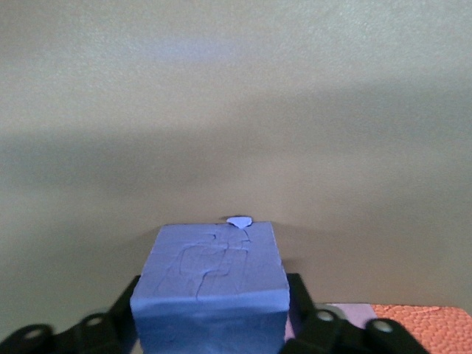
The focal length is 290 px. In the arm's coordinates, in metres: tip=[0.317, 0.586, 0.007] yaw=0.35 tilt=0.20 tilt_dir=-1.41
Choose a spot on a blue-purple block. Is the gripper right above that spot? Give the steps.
Blue-purple block: at (210, 288)
Spot straight below the gripper: (220, 271)
Offset right in the image: about 0.001 m
Offset up in the image: about 0.030 m, ignoring height (the point only appears below the landing spot because of the viewpoint)
Image right, in the arm's axes = (cos(yaw), sin(yaw)) = (cos(0.35), sin(0.35)) = (0.939, 0.343)
Image up, in the arm's axes = (-sin(yaw), cos(yaw)) = (-0.343, 0.939)
Move = offset right * image right + offset up * image up = 0.001 * (0.939, 0.343) + 0.030 * (-0.343, 0.939) = (-0.009, 0.029) m
Goal = tip + move = (0.317, 0.586) + (-0.009, 0.029) = (0.308, 0.615) m
Length of the move = sqrt((-0.009)^2 + 0.029^2) = 0.030 m
Lined up (within 0.02 m)? 0.030 >= 0.02, so no
